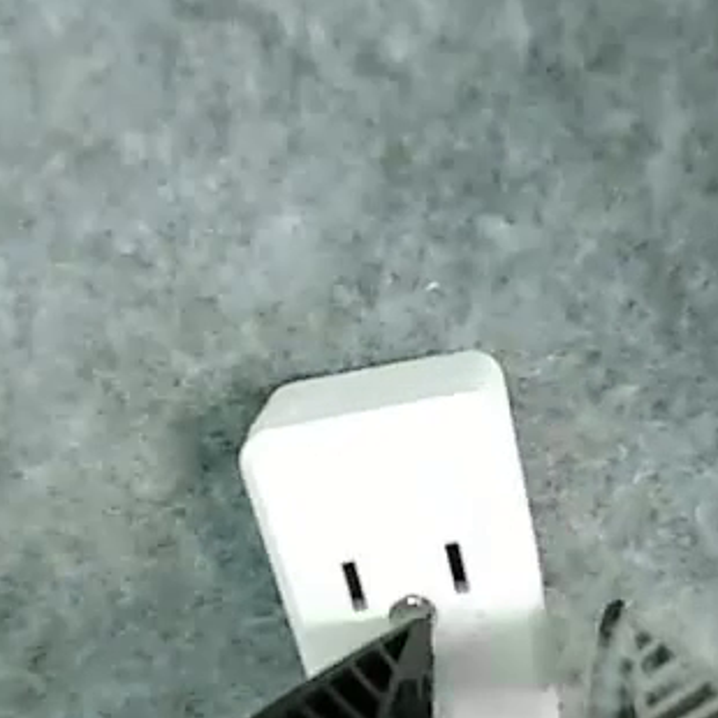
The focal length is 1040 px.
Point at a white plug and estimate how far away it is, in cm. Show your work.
Position in the image: (385, 487)
Opposite edges: (285, 611), (537, 563)
Apparent span = sqrt((537 - 285)**2 + (611 - 563)**2) = 257 px
Physical span ~ 3.1 cm
Depth = focal length * physical span / apparent span = 1040 * 3.1 / 257 = 12.5 cm
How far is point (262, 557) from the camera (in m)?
0.137
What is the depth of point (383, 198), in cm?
11.8
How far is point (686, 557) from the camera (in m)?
0.135
